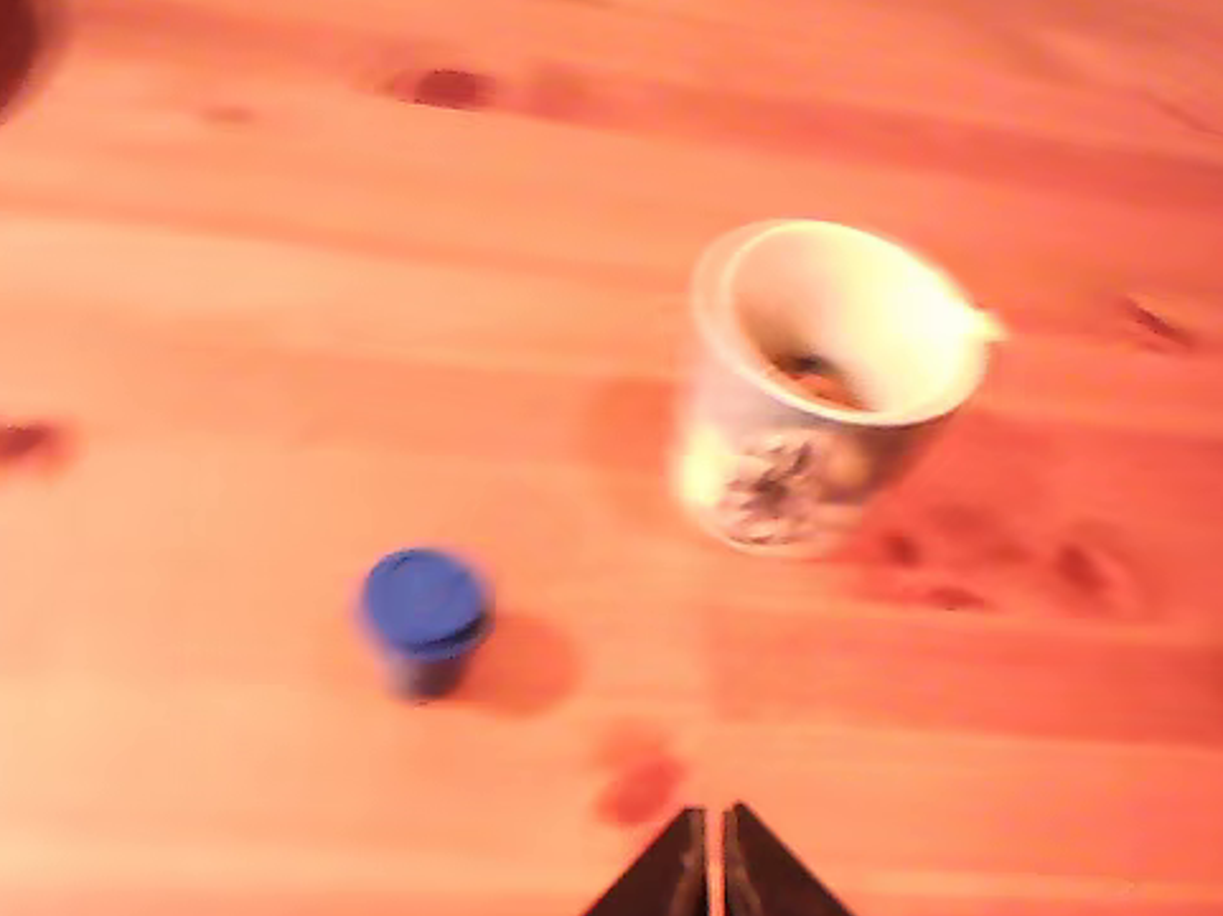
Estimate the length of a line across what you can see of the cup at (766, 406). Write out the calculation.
Real size ≈ 11.0 cm
Endpoints: (682, 506), (901, 248)
Size in pixels = √((901 − 682)² + (506 − 248)²) = 338 px
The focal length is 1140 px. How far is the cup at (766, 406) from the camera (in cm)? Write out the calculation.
Distance from the camera = focal length × real size / size in pixels = 1140 × 11.0 / 338 = 37.1 cm
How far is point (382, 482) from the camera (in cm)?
37.7
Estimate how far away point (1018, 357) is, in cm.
47.3
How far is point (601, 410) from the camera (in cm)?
41.2
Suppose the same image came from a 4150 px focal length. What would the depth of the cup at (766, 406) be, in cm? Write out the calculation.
Distance from the camera = focal length × real size / size in pixels = 4150 × 11.0 / 338 = 135.1 cm
